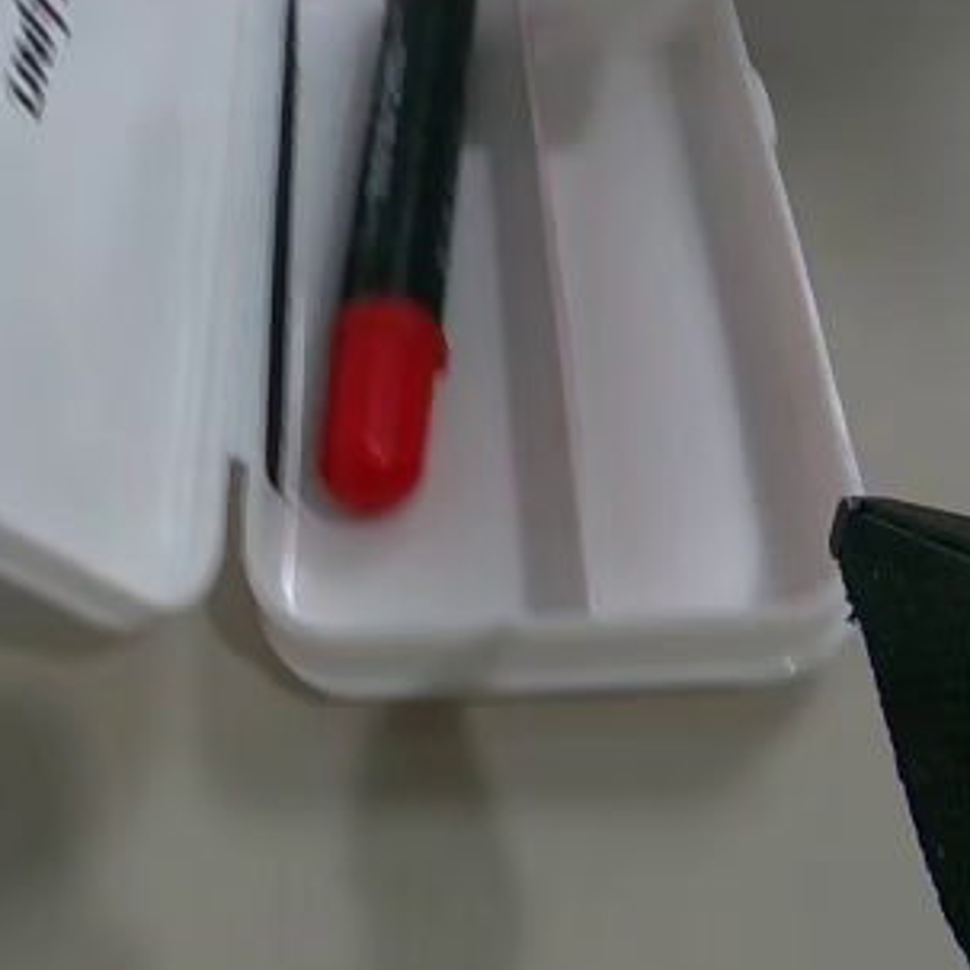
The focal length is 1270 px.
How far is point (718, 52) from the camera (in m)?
0.221
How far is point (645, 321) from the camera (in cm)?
20.0
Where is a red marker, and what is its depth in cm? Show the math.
Location: (395, 273)
Endpoints: (349, 230), (448, 240)
Apparent span = sqrt((448 - 349)**2 + (240 - 230)**2) = 100 px
True span ~ 1.6 cm
Depth = focal length * true span / apparent span = 1270 * 1.6 / 100 = 20.3 cm
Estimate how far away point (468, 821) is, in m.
0.161
